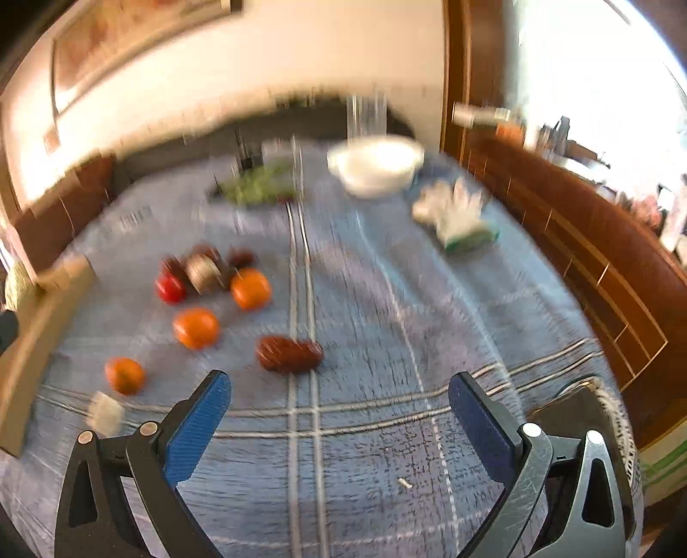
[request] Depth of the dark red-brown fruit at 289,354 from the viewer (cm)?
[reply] Depth: 16.7cm.
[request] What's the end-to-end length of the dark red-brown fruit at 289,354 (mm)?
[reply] I'd put the dark red-brown fruit at 289,354 at 46mm.
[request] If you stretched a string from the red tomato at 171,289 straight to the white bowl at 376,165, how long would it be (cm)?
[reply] That's roughly 36.8cm.
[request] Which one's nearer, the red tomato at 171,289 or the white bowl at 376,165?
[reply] The red tomato is closer.
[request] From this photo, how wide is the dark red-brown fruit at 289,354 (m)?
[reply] Somewhere near 0.024m.
